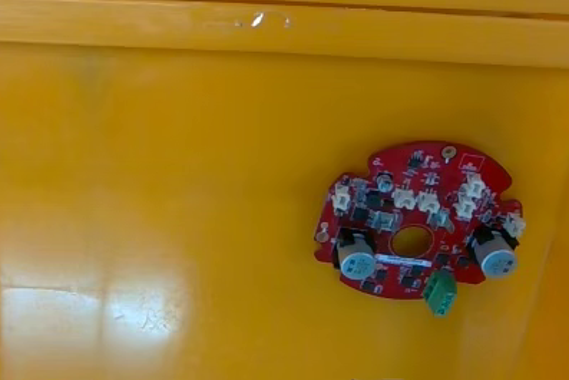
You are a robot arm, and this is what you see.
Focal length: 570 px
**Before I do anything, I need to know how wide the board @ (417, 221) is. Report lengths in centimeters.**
About 8.7 cm.

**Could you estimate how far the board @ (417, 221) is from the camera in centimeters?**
About 26.0 cm.

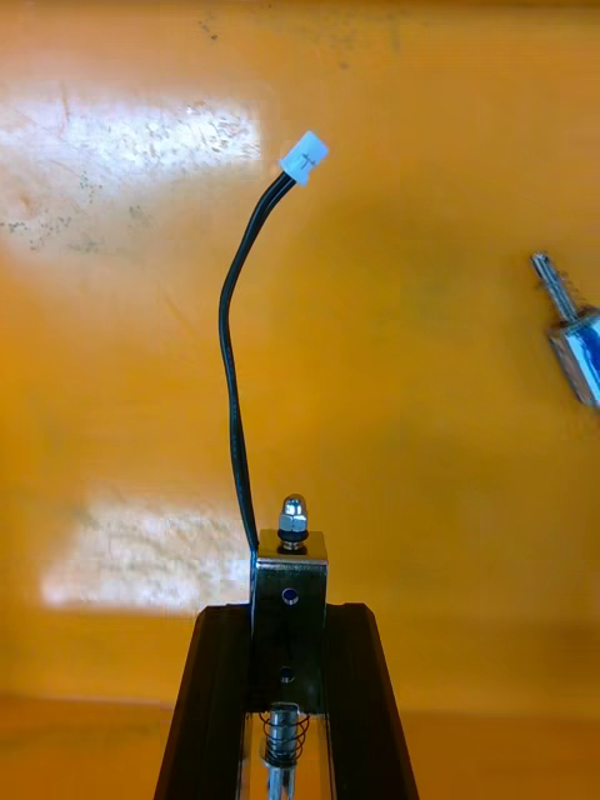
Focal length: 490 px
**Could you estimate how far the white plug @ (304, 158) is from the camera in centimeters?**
About 14.8 cm.

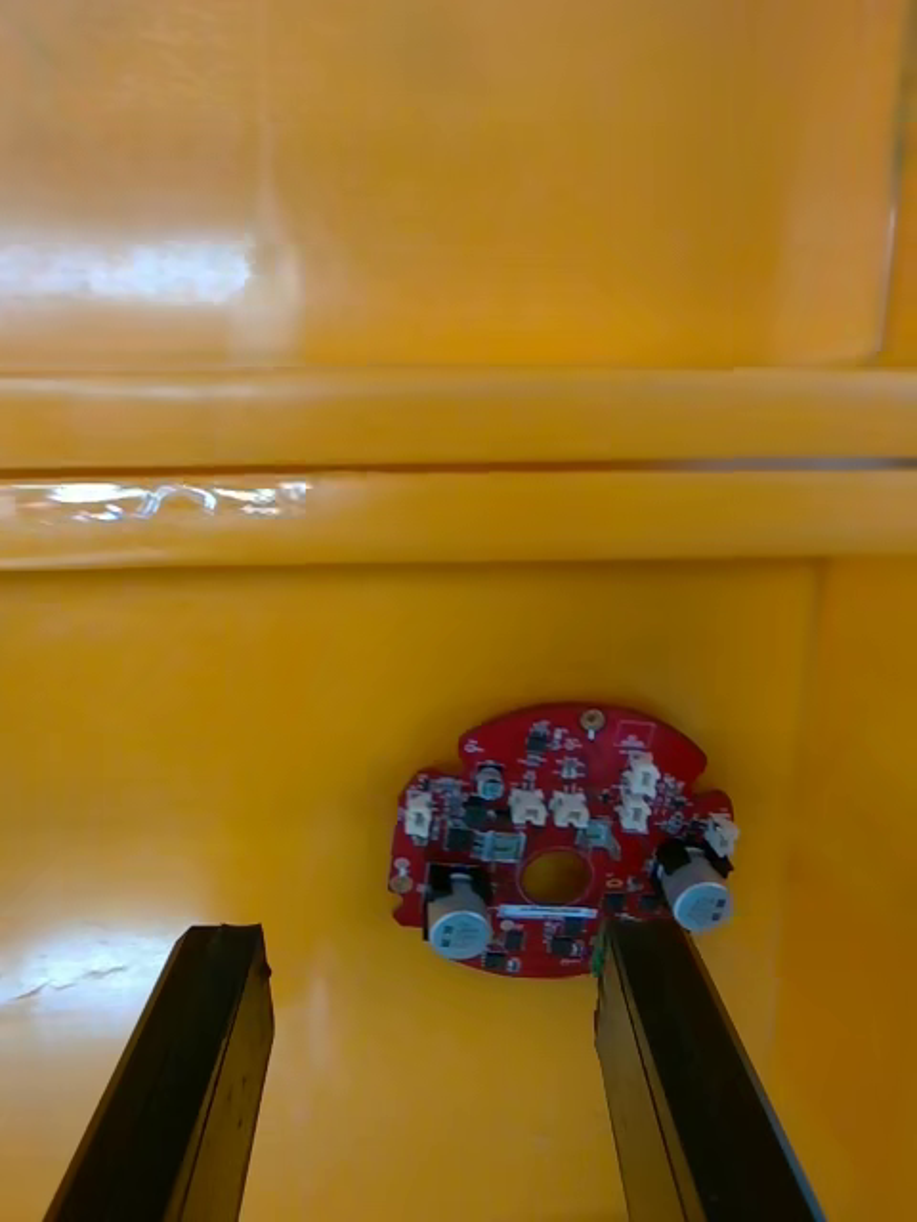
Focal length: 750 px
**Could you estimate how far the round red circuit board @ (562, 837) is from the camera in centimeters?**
About 20.0 cm.

